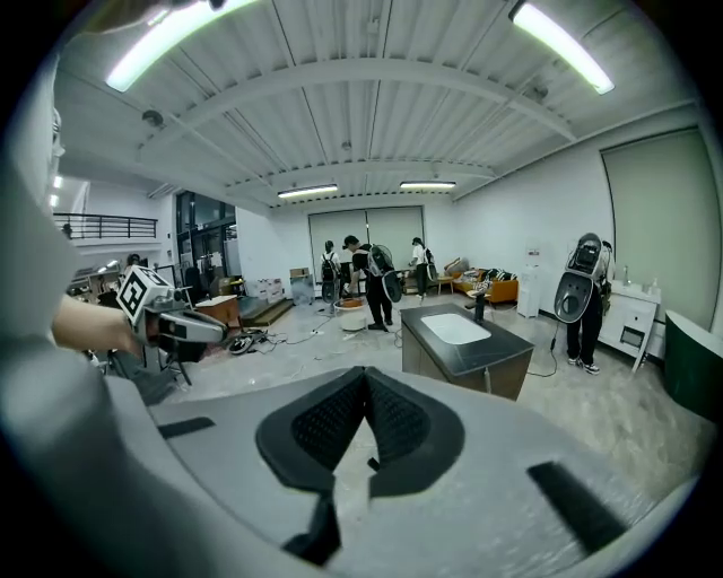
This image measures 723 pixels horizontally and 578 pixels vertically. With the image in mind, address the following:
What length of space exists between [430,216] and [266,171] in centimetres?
440.3

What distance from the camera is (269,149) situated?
1917mm

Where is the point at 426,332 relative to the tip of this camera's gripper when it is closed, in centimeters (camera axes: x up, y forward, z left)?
(-23.4, 83.3, -36.7)

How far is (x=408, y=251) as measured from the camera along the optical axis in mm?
5071

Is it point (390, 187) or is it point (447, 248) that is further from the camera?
point (447, 248)

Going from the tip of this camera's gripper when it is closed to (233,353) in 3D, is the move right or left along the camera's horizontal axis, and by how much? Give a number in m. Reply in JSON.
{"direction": "left", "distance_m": 1.970}

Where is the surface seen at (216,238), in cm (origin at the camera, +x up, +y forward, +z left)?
(160.0, 495.1, 534.1)

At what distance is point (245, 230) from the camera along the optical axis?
182.53 inches

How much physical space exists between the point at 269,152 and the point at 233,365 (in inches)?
120.99

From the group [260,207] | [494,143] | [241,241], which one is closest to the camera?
[494,143]

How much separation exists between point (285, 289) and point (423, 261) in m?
4.076

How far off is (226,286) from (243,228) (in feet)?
6.252

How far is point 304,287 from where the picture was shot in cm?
450.8

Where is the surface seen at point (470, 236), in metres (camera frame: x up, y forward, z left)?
(1.291, 4.221, -2.938)

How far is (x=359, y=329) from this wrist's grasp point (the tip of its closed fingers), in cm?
271.7

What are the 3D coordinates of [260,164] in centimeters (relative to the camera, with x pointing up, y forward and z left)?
(196.4, 223.5, 171.5)

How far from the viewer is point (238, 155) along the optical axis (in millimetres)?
1821

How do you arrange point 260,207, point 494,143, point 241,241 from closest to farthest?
point 494,143, point 260,207, point 241,241

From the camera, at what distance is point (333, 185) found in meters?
2.964

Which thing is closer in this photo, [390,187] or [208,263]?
[390,187]

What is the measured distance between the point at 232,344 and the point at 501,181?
5.933 meters

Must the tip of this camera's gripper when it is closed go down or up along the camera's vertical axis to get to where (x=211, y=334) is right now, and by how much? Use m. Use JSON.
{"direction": "down", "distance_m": 0.023}

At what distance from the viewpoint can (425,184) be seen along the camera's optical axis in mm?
3019

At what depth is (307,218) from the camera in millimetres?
4737

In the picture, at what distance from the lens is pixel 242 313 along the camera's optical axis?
11.064 feet

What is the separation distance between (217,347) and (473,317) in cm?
355.6

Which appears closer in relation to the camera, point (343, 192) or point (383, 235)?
point (343, 192)
